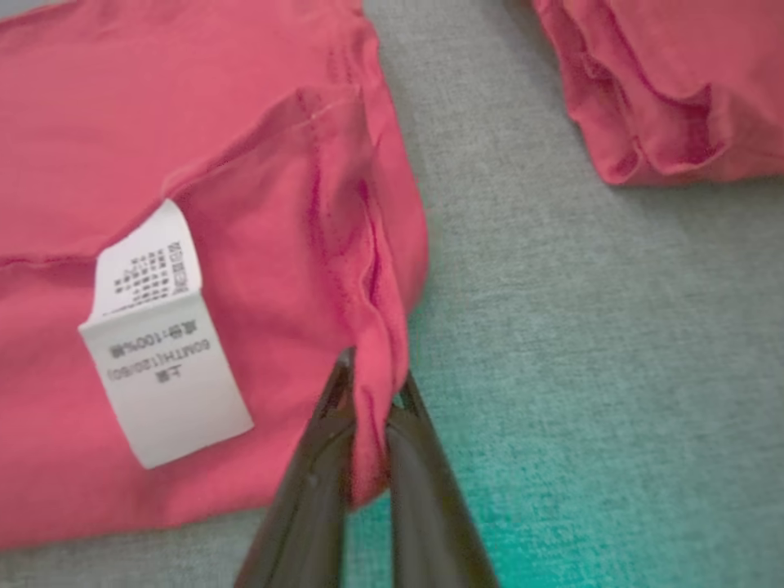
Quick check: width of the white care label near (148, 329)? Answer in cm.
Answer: Around 2.6 centimeters, I'd say.
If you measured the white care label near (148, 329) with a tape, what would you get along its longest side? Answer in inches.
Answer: It's 2.2 inches long.
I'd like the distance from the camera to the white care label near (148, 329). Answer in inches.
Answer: 3.4 inches from the camera.
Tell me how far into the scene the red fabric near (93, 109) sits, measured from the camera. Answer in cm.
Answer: 14.9 centimeters.
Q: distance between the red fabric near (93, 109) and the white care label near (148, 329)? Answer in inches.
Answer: I get 4.6 inches.
